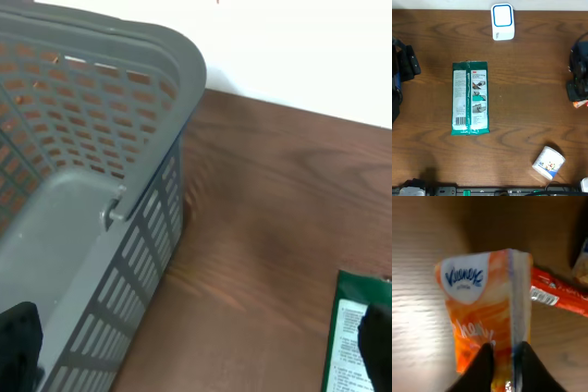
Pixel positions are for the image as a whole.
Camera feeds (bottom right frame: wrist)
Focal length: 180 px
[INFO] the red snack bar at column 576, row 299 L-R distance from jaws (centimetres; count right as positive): +8.2
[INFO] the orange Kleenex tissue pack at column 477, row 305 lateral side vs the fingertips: left
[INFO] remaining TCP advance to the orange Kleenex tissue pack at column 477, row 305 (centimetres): 0.8
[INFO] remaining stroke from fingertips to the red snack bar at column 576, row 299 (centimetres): 10.8
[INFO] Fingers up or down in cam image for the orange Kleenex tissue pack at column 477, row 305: up
